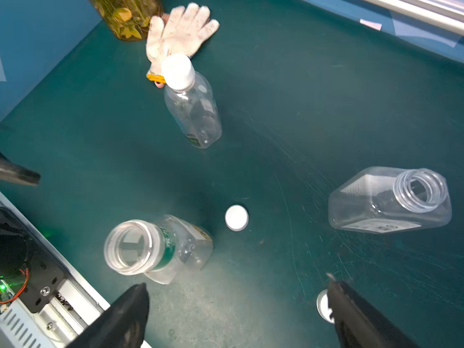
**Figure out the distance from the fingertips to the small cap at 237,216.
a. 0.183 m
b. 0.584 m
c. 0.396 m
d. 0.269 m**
d. 0.269 m

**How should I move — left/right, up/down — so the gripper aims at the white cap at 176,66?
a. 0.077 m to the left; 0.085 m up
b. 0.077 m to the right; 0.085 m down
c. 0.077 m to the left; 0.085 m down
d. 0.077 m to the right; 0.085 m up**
a. 0.077 m to the left; 0.085 m up

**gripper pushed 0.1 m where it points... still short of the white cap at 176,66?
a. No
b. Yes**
b. Yes

